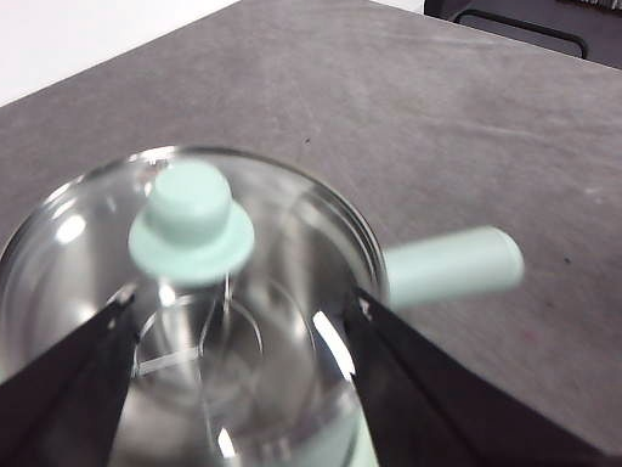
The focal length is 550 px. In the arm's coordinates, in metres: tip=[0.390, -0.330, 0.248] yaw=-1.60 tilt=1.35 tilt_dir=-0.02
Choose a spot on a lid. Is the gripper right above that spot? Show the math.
Lid: at (242, 363)
Where the gripper would land: (253, 457)
Gap right in the picture ~ -0.006 m
Gap up in the picture ~ 0.077 m
Picture right, in the arm's axes = (cos(yaw), sin(yaw)) = (cos(-1.60), sin(-1.60)) = (-0.029, -1.000)
Picture up, in the arm's axes = (-sin(yaw), cos(yaw)) = (1.000, -0.029)
Move = gap right * picture right + gap up * picture up = -0.006 * (-0.029, -1.000) + 0.077 * (1.000, -0.029) = (0.077, 0.004) m
Goal = tip + move = (0.390, -0.330) + (0.077, 0.004) = (0.467, -0.326) m
Length of the move = sqrt(0.077**2 + 0.004**2) = 0.077 m
Lined up (within 0.02 m)? 0.077 >= 0.02, so no
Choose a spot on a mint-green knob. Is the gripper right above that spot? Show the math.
Mint-green knob: at (191, 236)
Where the gripper would land: (253, 457)
Gap right in the picture ~ -0.021 m
Gap up in the picture ~ 0.062 m
Picture right, in the arm's axes = (cos(yaw), sin(yaw)) = (cos(-1.60), sin(-1.60)) = (-0.029, -1.000)
Picture up, in the arm's axes = (-sin(yaw), cos(yaw)) = (1.000, -0.029)
Move = gap right * picture right + gap up * picture up = -0.021 * (-0.029, -1.000) + 0.062 * (1.000, -0.029) = (0.063, 0.019) m
Goal = tip + move = (0.390, -0.330) + (0.063, 0.019) = (0.453, -0.311) m
Length of the move = sqrt(0.063**2 + 0.019**2) = 0.066 m
Lined up (within 0.02 m)? 0.066 >= 0.02, so no
